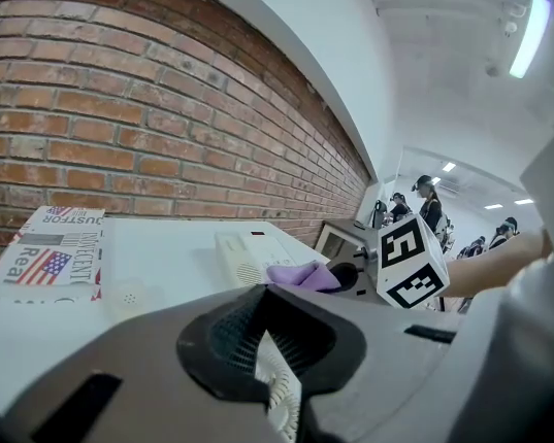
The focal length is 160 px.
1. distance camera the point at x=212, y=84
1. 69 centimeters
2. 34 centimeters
2
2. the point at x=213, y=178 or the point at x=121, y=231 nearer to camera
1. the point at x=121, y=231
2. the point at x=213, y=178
1
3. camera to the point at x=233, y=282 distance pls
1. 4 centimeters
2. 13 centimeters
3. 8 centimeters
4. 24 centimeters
4
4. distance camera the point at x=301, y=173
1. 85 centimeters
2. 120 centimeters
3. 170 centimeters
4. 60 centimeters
1
